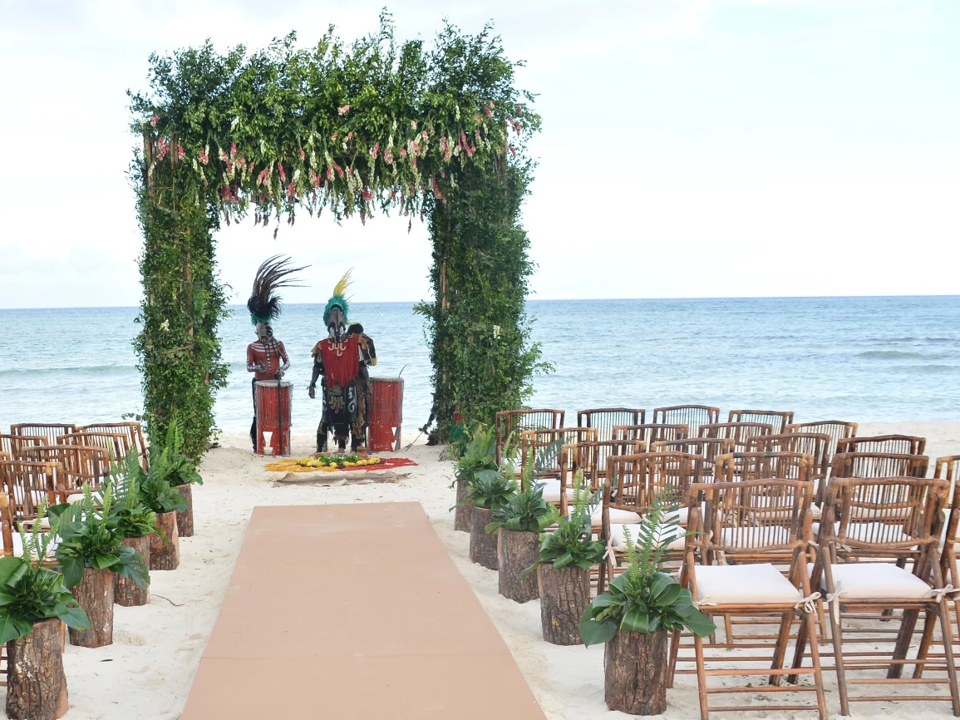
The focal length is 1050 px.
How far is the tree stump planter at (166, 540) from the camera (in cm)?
675.0
